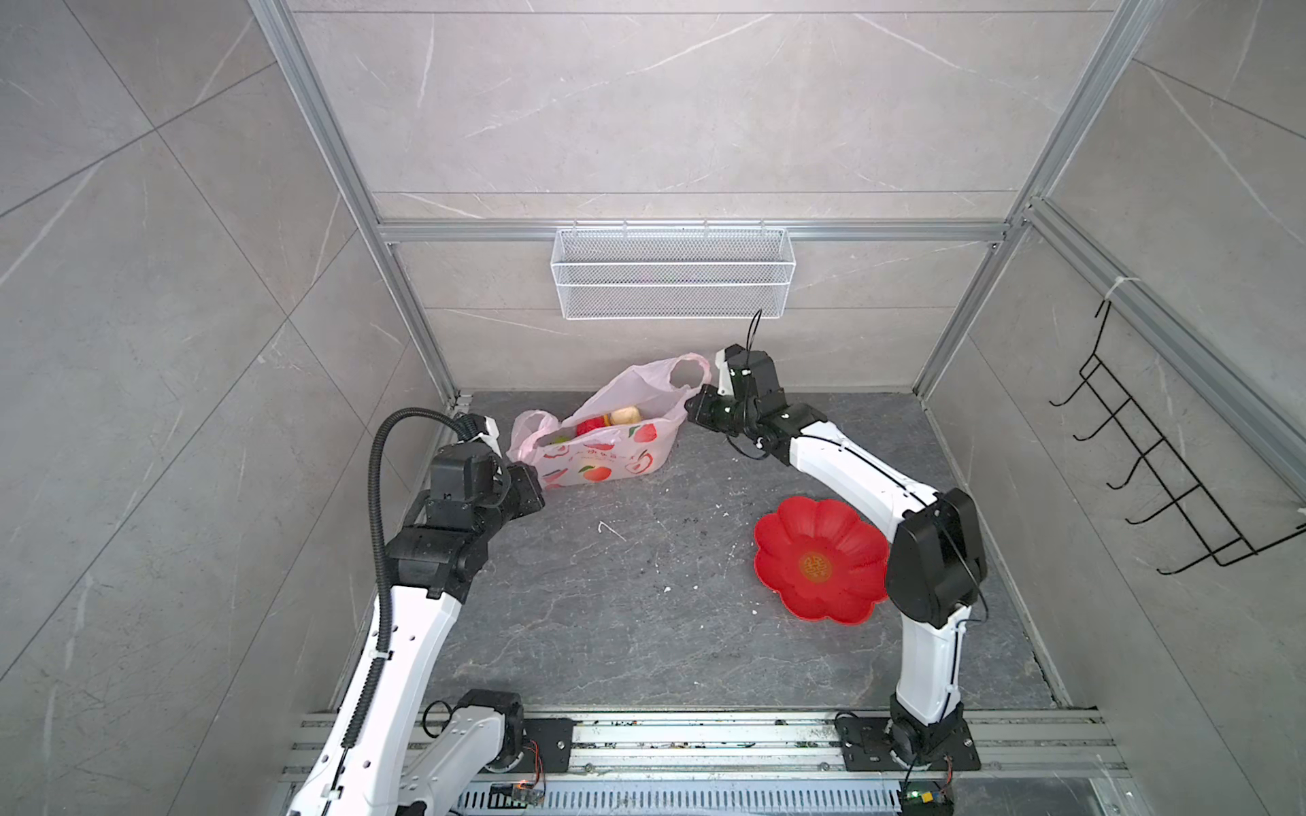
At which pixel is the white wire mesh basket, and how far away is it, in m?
(700, 280), 0.958 m
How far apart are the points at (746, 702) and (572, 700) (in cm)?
27.9
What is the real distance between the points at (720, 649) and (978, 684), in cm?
42.1
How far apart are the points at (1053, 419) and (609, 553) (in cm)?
82.9
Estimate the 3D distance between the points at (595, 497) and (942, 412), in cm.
87.3
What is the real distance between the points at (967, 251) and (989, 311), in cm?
14.7
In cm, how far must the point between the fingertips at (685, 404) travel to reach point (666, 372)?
8.1
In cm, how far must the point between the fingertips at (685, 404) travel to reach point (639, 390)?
11.7
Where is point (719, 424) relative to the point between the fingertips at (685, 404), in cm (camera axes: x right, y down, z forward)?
4.9, 3.9, -10.5
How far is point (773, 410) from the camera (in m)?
0.710
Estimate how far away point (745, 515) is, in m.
1.012
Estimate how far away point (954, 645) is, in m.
0.578
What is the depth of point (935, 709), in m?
0.623
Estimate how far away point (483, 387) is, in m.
1.260
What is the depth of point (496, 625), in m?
0.872
